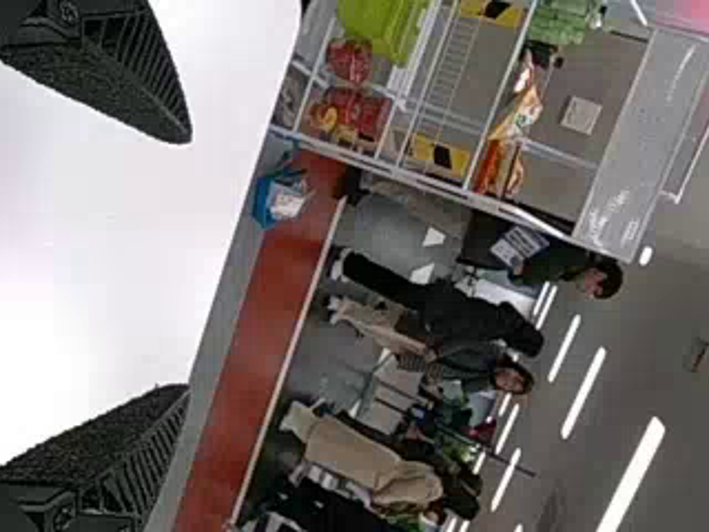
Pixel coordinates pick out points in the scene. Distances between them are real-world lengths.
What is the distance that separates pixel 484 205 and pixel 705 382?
293.9 centimetres

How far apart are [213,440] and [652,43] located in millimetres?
2816

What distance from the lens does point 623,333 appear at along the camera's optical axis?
5373mm

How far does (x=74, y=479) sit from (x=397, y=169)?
1.329m

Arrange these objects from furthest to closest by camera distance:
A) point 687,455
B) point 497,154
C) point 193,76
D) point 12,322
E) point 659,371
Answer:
1. point 659,371
2. point 687,455
3. point 497,154
4. point 193,76
5. point 12,322

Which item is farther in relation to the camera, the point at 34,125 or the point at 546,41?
the point at 546,41

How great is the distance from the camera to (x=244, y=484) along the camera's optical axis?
141.50 inches

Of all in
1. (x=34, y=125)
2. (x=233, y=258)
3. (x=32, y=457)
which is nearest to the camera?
(x=32, y=457)

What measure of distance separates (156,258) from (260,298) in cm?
230.0

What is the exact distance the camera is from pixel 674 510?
3001mm

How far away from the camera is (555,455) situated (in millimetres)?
6157

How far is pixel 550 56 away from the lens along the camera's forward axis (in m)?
1.362

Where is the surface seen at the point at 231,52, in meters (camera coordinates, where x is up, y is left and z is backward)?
(0.190, 0.108, -0.430)

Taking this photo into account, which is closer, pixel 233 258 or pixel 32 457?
pixel 32 457

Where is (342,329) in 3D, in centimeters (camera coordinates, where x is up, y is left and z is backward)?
(-58.0, 10.4, -443.0)

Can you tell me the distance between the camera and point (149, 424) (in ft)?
0.522

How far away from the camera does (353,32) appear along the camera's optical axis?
1453 millimetres

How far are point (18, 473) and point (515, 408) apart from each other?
803.2 cm

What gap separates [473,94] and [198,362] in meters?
1.764

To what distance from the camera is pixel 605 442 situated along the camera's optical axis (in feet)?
15.294

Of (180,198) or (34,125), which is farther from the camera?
(180,198)

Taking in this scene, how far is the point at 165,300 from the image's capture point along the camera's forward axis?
0.481 m

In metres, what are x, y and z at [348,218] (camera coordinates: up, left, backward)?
(0.346, 0.035, -3.505)
